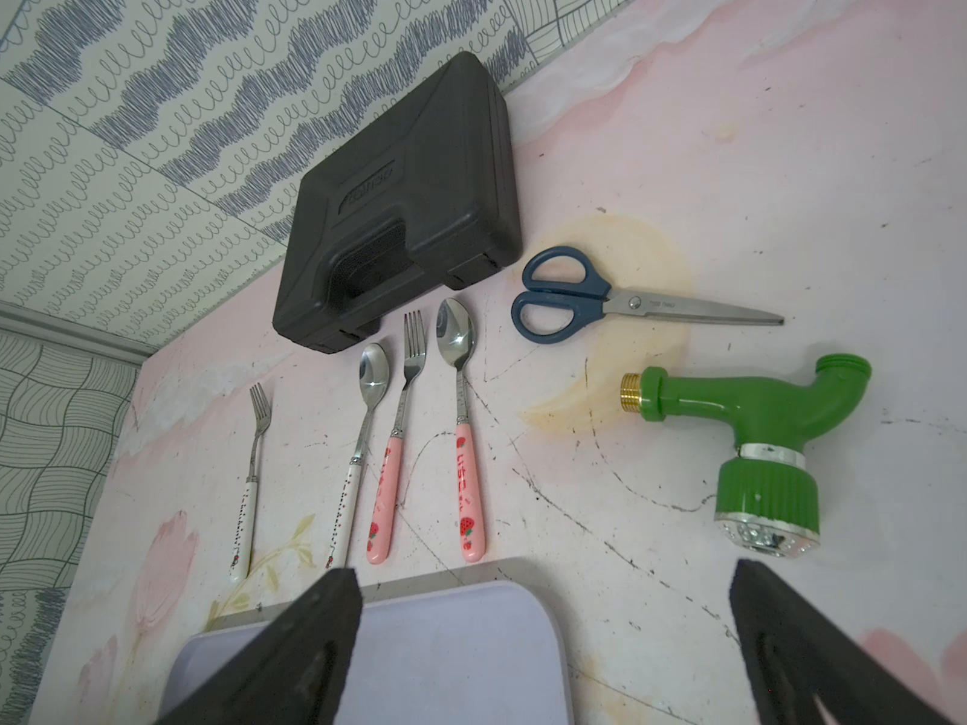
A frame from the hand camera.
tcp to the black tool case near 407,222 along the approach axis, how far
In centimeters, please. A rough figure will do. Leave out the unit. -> 25
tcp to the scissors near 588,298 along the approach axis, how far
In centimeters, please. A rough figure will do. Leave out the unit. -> 19
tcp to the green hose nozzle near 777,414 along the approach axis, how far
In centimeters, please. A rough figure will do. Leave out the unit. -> 9
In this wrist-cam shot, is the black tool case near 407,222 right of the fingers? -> No
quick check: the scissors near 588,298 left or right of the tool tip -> right
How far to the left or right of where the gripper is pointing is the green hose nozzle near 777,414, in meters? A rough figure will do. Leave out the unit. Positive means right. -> 0.10
